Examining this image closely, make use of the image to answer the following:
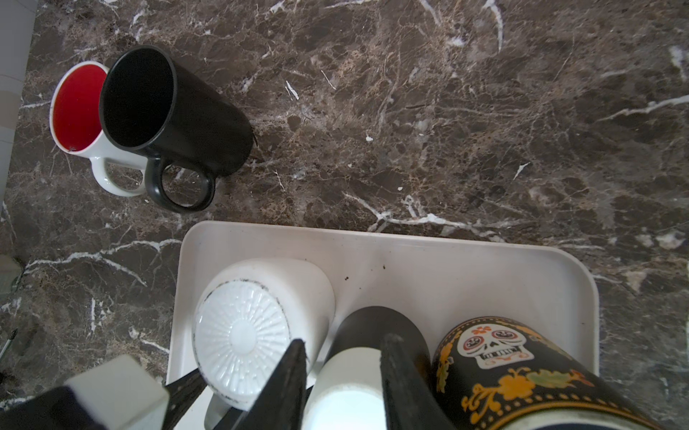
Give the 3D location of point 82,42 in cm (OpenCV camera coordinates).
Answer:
(-39.2, -24.0, 36.0)

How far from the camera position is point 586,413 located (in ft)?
0.31

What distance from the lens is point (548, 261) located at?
0.19 metres

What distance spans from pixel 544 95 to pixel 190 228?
38.3cm

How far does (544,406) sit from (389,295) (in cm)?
13.0

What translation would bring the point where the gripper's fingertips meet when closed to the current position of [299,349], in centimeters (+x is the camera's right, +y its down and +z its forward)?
(-1.5, -0.5, -0.9)

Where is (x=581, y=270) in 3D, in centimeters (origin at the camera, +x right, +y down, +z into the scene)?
(17.8, 4.0, 17.9)

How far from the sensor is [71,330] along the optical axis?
31.8 cm

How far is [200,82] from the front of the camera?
21.3cm

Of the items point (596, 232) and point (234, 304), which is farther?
point (596, 232)

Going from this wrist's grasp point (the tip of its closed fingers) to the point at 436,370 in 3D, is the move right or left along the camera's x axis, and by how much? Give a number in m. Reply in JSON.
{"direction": "right", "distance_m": 0.071}

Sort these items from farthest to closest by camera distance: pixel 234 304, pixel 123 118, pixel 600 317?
pixel 123 118 > pixel 600 317 > pixel 234 304

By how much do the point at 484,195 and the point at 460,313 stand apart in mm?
99

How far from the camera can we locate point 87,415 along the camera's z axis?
0.265 ft

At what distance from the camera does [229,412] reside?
0.16 m

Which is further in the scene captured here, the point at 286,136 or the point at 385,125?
the point at 286,136

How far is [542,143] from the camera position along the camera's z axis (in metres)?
0.21

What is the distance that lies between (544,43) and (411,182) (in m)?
0.16

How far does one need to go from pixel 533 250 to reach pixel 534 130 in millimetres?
98

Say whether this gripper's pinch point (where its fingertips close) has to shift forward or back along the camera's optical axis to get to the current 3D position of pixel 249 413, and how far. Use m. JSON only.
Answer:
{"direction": "back", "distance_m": 0.036}

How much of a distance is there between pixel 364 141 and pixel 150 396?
8.78 inches

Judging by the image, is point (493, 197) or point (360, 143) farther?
point (360, 143)

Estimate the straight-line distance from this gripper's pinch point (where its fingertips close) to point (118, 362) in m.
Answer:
0.09

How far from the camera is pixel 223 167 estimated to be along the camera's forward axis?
0.863 ft

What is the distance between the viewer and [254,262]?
0.569 ft

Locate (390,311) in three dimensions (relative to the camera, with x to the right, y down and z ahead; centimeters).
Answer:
(4.2, 8.3, 21.7)

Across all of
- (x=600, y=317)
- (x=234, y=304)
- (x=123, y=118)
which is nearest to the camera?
(x=234, y=304)
